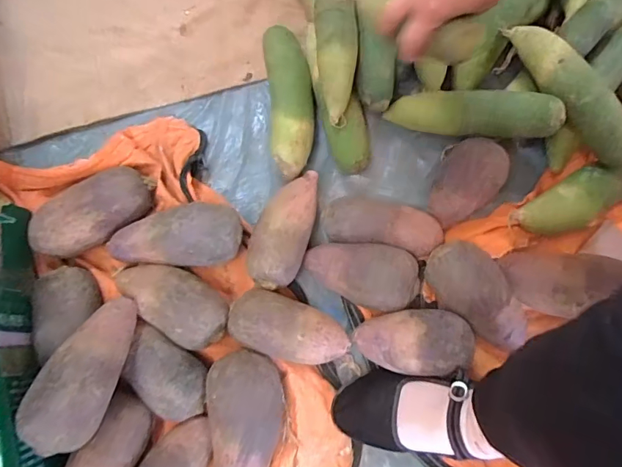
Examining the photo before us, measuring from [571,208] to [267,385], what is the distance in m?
0.42

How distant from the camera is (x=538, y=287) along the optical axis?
1.812 feet

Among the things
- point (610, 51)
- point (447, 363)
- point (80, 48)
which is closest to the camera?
point (447, 363)

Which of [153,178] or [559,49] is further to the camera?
[153,178]

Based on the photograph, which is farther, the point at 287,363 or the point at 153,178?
the point at 153,178

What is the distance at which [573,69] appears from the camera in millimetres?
547

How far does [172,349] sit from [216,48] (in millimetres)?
431

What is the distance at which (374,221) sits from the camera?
0.57 metres

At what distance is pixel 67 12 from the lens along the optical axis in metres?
0.69

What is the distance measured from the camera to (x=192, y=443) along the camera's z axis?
20.14 inches

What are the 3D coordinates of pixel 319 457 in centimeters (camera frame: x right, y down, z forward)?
(1.0, 25.8, 53.5)

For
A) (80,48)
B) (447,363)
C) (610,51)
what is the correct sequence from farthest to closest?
(80,48) → (610,51) → (447,363)

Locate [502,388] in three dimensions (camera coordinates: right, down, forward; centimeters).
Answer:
(20.3, 16.4, 49.4)

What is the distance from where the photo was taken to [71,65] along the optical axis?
0.67m

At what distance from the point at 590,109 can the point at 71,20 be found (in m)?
0.71

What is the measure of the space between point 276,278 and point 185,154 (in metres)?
0.23

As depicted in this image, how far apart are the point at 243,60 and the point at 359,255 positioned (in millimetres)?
344

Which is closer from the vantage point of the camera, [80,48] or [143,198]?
[143,198]

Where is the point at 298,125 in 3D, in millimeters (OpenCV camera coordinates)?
(-17, -139, 601)

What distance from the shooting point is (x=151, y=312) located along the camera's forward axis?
52.8cm

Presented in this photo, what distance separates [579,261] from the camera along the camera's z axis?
1.733 feet

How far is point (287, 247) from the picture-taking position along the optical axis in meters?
0.55

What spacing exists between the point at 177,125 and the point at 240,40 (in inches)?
6.33
